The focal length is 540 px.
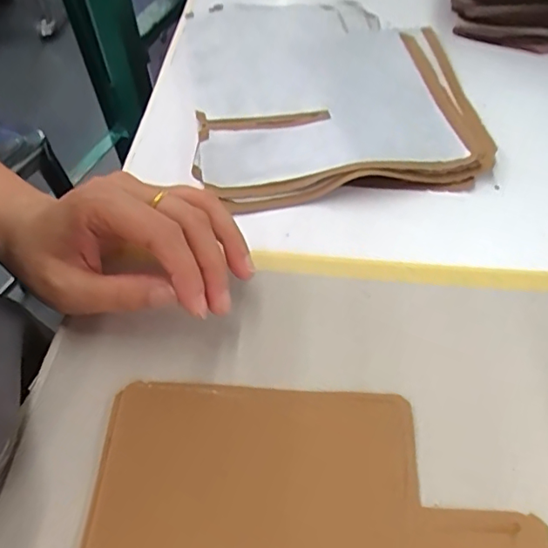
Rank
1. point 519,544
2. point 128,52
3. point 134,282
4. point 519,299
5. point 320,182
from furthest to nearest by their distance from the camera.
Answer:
point 128,52 > point 320,182 > point 519,299 > point 134,282 > point 519,544

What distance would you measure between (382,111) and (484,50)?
0.158 metres

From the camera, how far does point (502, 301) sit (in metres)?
0.294

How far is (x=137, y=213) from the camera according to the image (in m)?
0.259

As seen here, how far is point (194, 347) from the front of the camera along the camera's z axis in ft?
0.930

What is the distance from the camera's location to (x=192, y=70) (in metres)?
0.451

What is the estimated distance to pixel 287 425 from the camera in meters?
0.255

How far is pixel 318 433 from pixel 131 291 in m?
0.112

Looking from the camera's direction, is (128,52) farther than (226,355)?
Yes

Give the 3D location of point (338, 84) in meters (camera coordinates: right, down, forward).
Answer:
(0.050, -0.145, 0.419)

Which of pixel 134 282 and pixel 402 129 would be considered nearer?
pixel 134 282

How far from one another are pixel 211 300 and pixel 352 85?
9.15 inches

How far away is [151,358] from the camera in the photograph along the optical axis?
277mm

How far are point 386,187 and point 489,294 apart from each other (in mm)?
101

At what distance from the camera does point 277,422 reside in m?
0.256

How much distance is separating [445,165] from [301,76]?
0.150 meters

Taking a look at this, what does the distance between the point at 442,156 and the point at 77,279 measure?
24.2cm

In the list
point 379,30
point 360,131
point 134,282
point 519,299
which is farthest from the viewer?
point 379,30

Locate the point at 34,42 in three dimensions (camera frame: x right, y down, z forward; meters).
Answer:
(-0.956, -0.924, 2.206)

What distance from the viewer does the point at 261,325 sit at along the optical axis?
299 mm

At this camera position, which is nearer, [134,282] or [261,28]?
[134,282]

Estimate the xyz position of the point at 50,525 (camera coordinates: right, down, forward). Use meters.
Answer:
(-0.093, 0.105, 0.225)

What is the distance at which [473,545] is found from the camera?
0.728 ft
